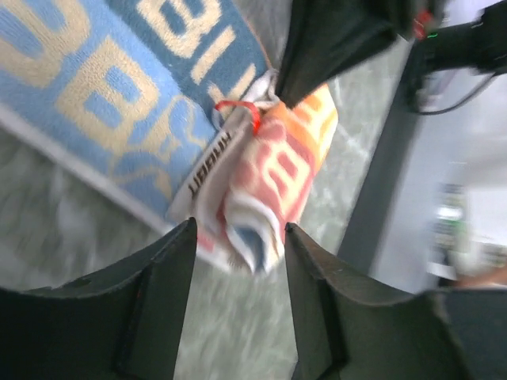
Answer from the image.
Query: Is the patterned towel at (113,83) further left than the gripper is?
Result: Yes.
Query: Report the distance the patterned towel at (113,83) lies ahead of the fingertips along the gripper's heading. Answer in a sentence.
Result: The remaining forward travel before the fingers are even with the patterned towel at (113,83) is 5.0 cm.
